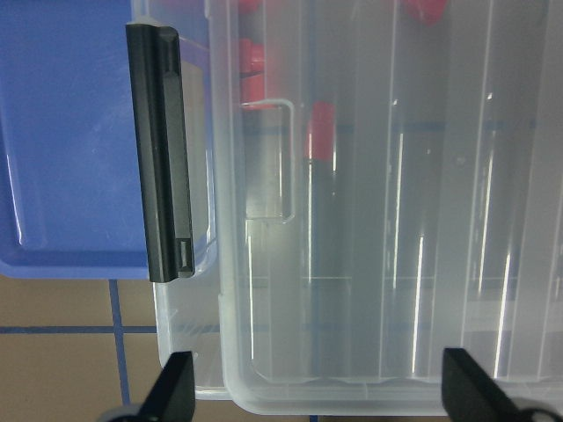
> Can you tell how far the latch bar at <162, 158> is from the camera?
The depth is 11.2 in.
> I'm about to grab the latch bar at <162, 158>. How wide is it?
Best guess: 1.3 in.
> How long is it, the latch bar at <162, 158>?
Approximately 6.9 in.
